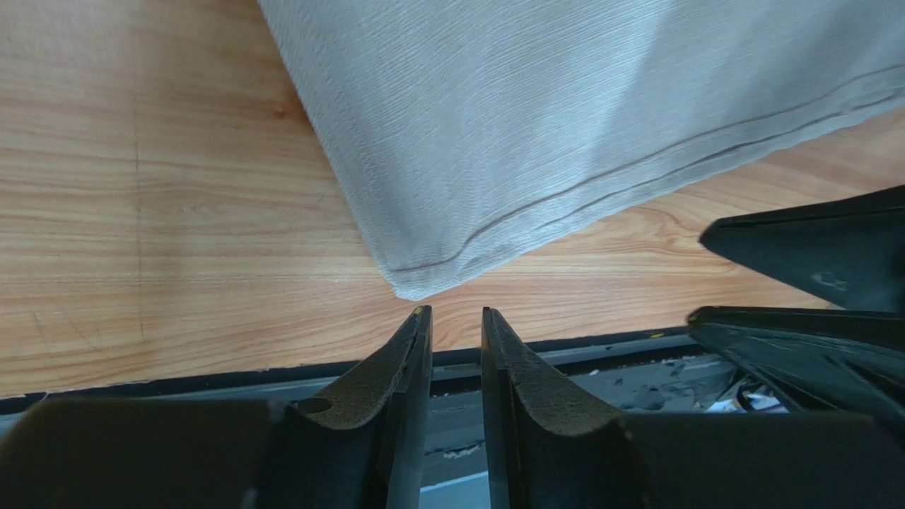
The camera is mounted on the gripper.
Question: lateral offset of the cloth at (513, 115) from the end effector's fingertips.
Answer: right: 1.7 cm

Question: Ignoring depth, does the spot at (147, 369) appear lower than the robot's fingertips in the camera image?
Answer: yes

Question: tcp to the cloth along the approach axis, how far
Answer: around 4.5 cm

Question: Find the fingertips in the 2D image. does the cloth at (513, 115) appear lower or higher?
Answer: higher

